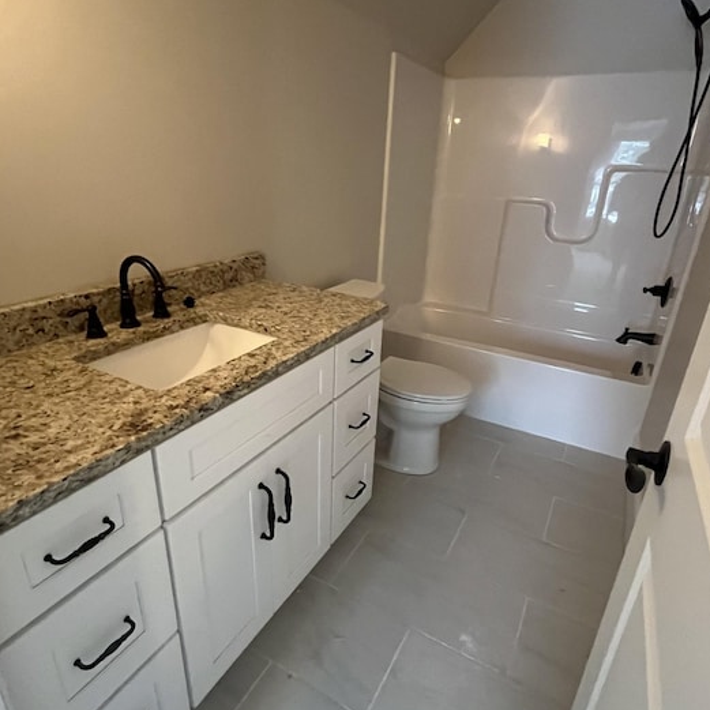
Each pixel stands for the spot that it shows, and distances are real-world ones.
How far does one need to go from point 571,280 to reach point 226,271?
204cm

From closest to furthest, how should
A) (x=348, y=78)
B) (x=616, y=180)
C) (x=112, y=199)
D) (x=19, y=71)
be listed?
1. (x=19, y=71)
2. (x=112, y=199)
3. (x=348, y=78)
4. (x=616, y=180)

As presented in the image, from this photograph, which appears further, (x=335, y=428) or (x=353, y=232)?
(x=353, y=232)

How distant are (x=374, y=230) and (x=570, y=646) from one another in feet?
6.05

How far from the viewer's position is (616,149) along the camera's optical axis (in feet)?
8.18

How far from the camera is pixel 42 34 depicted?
3.41 feet

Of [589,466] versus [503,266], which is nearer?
[589,466]

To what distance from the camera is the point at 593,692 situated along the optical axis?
0.87m

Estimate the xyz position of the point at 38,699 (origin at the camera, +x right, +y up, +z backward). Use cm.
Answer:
(-48, -52, -75)

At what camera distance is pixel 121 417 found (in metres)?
0.85

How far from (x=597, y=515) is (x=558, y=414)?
553mm

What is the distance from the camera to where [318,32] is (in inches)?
68.2

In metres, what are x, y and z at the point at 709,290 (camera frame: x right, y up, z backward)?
(1.01, 0.18, -1.38)

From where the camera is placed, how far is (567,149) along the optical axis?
2600mm

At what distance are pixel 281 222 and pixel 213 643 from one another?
1339 millimetres

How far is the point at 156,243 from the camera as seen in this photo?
139 centimetres

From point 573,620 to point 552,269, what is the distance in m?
1.92

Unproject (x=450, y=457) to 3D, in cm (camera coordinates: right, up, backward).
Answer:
(44, -47, -224)

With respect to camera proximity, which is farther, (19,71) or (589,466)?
(589,466)

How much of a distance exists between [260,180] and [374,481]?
1.26m

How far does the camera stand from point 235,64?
1473 millimetres

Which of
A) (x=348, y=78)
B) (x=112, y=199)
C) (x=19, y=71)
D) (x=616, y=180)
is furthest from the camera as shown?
(x=616, y=180)

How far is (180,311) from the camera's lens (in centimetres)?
139
